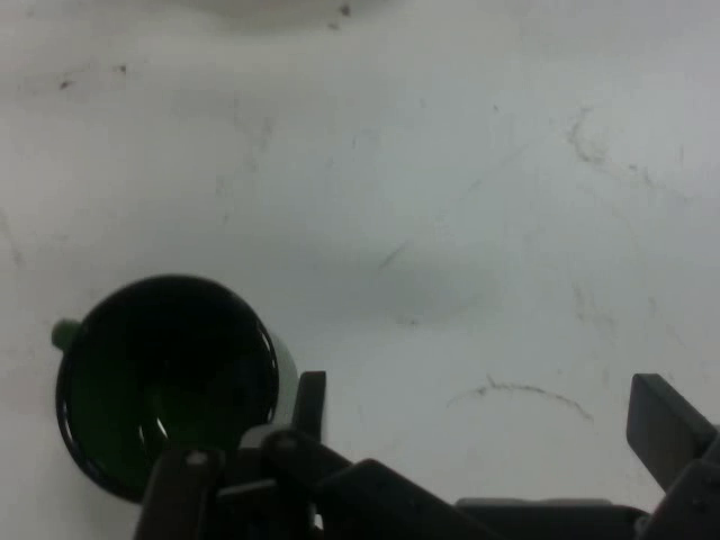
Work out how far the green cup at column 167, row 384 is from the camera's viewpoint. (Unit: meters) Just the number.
0.349
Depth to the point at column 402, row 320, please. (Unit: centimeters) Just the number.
35.1
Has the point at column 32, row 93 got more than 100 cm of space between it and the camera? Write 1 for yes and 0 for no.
0
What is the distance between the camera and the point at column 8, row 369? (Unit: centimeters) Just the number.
36.7
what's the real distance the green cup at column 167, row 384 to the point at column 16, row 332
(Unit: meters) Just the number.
0.094
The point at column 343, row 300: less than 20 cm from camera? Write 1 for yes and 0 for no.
0
